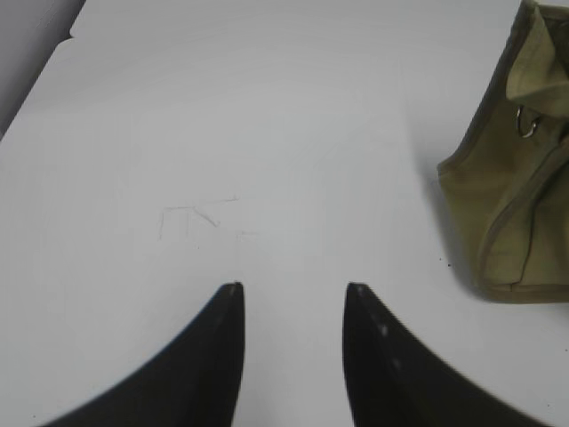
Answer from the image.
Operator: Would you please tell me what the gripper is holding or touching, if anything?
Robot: The gripper doesn't appear to be holding or touching anything.
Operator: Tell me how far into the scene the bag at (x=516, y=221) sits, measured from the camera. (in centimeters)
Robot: 23.7 centimeters.
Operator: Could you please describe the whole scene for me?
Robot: A mostly bare white surface fills the view, with a few thin dark marks on it. An olive-brown item that looks like a fabric bag, with a small metal ring, is partly visible at the right edge. Two dark gripper fingers reach in from the bottom.
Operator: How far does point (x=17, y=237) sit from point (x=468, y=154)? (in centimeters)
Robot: 30.5 centimeters.
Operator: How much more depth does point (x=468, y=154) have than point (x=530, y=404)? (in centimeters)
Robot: 6.6 centimeters.
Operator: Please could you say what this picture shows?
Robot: It shows two dark gripper fingers over a white surface, with part of an olive-brown, bag-like fabric item on the right.
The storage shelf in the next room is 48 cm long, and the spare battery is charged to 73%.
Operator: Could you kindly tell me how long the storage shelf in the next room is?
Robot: The storage shelf is 48 cm long.
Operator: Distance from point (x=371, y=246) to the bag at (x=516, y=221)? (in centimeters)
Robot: 9.0 centimeters.
